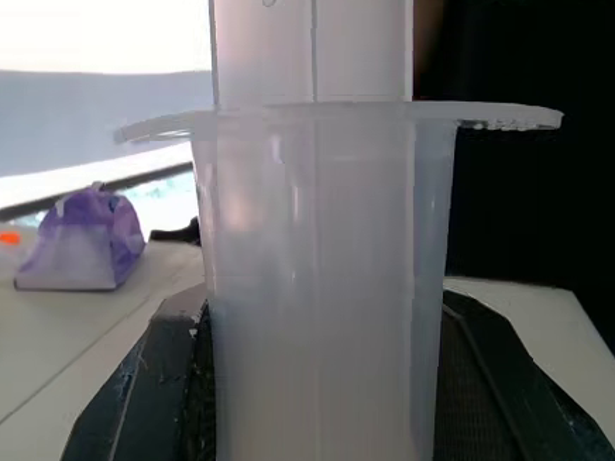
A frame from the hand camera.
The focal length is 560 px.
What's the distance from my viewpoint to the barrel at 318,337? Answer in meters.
Looks like 0.074 meters.
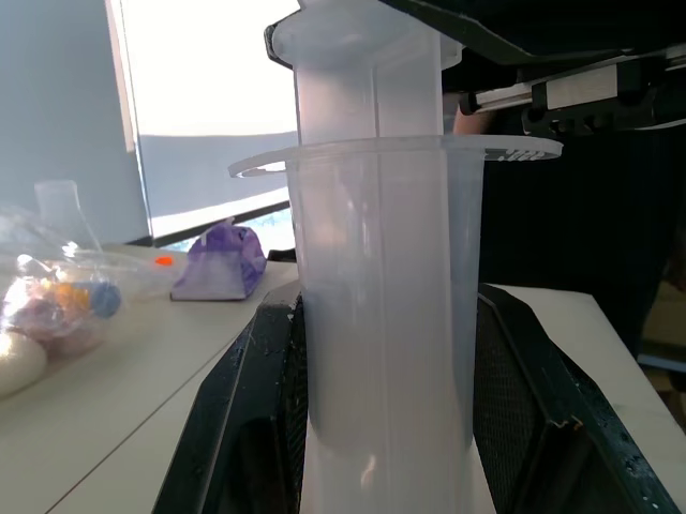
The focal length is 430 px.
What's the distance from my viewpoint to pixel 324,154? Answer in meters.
Looks like 0.071 meters.
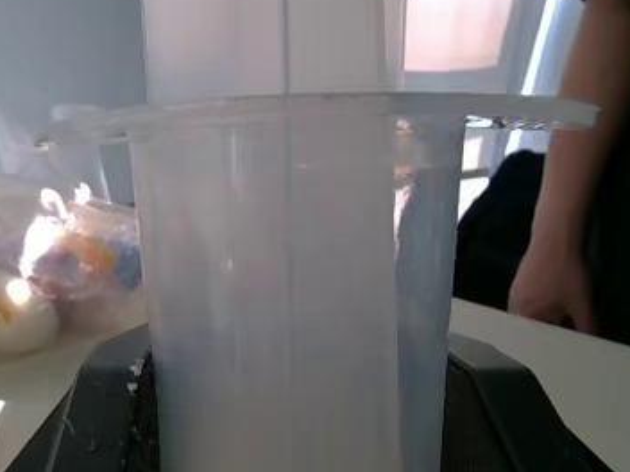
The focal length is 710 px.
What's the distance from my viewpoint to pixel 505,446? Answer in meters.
Looks like 0.068 meters.
